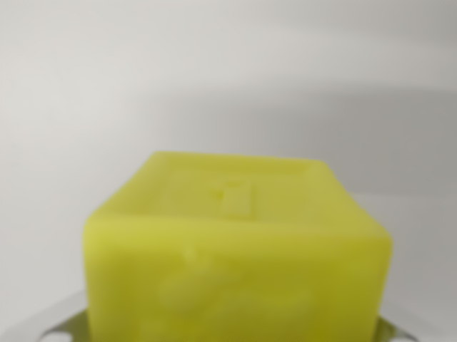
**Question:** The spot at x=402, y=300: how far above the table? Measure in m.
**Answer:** 0.000 m

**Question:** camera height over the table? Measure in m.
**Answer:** 0.211 m

